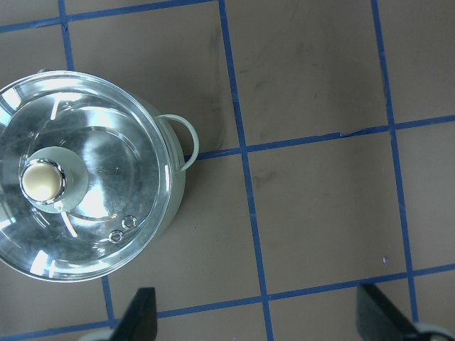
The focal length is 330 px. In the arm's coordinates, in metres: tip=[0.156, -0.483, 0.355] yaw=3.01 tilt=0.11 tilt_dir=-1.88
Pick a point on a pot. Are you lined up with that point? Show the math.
Pot: at (94, 166)
Spot straight below the gripper: (233, 210)
Error right in the image ≈ -0.184 m
Error up in the image ≈ 0.070 m
Image right, in the arm's axes = (cos(yaw), sin(yaw)) = (cos(3.01), sin(3.01)) = (-0.991, 0.131)
Image up, in the arm's axes = (-sin(yaw), cos(yaw)) = (-0.131, -0.991)
Move = error right × image right + error up × image up = -0.184 × (-0.991, 0.131) + 0.070 × (-0.131, -0.991) = (0.173, -0.093) m
Target = tip + move = (0.156, -0.483) + (0.173, -0.093) = (0.329, -0.576) m
Distance to move = √(0.173² + (-0.093)²) = 0.196 m
Lined up (within 0.02 m)? 0.196 ≥ 0.02, so no
